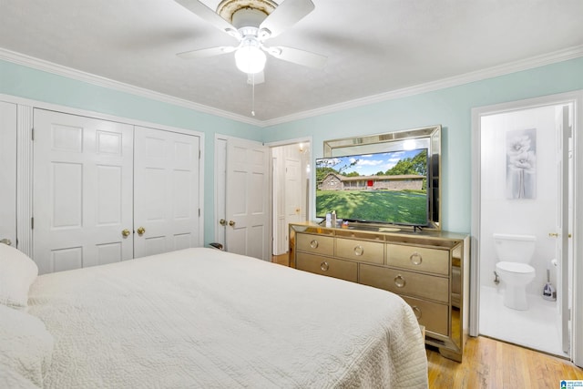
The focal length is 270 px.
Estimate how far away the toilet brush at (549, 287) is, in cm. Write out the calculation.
Edges: (548, 269), (548, 300)
True size parallel to the image plane: about 37.2 cm
Size in pixels = 300 - 269 = 31 px
Depth = focal length * true size / size in pixels = 270 * 37.2 / 31 = 324.0 cm
